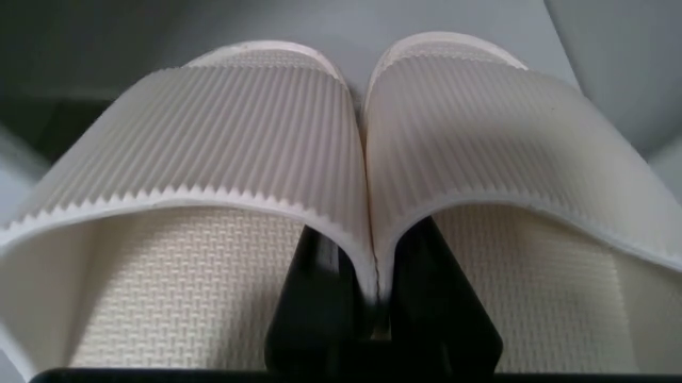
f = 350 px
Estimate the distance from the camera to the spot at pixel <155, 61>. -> 19.6 cm
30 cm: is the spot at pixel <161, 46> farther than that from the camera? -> No
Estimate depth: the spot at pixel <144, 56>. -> 19.7 cm
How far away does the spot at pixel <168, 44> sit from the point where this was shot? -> 19.9 cm
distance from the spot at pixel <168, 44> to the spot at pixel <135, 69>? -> 2.4 cm
